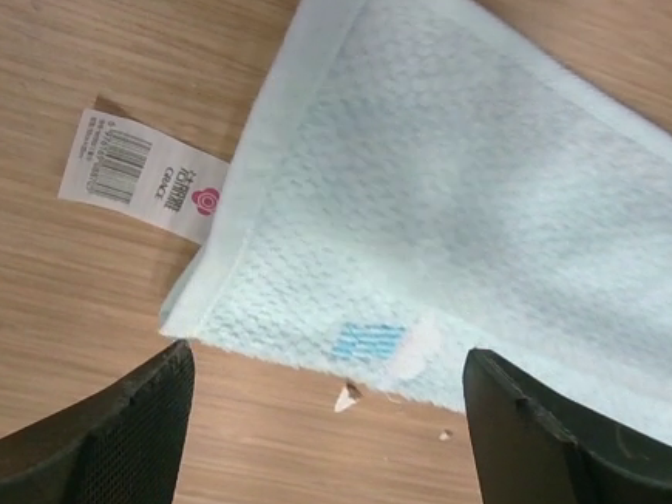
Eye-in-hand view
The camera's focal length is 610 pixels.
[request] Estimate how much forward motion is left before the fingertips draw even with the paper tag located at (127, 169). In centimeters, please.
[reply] 5 cm
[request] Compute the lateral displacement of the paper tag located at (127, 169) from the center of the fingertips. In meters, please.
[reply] left 0.06 m
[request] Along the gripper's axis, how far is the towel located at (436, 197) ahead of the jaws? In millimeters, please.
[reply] 51 mm
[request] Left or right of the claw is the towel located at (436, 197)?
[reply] right
